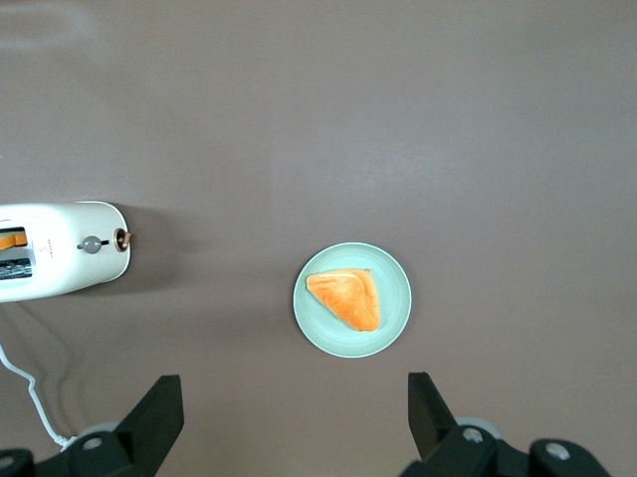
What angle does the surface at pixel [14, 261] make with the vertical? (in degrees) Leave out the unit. 80
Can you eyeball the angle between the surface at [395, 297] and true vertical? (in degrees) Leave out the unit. 84
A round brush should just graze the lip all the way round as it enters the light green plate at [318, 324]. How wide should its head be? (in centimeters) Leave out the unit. 18
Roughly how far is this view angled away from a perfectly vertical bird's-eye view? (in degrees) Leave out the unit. 4
